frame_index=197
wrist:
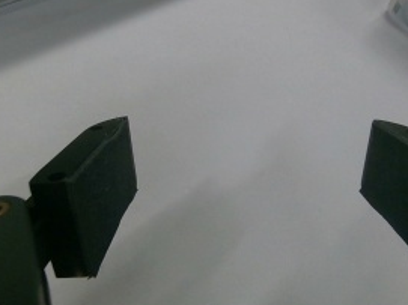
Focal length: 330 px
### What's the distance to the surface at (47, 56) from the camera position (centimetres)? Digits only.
17.4

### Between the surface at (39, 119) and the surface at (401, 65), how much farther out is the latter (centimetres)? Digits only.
3.0

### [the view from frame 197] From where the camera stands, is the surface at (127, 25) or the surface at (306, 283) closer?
surface at (306, 283)

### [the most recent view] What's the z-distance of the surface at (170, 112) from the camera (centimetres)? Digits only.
16.1

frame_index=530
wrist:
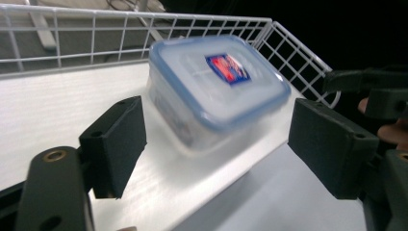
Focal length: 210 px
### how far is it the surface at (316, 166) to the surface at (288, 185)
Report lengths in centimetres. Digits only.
36.6

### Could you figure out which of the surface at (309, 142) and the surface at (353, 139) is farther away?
surface at (309, 142)

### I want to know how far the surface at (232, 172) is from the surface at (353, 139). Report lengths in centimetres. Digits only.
14.4

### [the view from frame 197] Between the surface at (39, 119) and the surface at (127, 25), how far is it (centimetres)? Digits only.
7.4

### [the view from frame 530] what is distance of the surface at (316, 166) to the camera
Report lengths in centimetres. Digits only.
9.0

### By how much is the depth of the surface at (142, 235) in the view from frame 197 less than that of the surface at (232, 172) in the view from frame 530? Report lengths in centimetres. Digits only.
7.4

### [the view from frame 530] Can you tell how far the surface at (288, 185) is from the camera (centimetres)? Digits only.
41.6

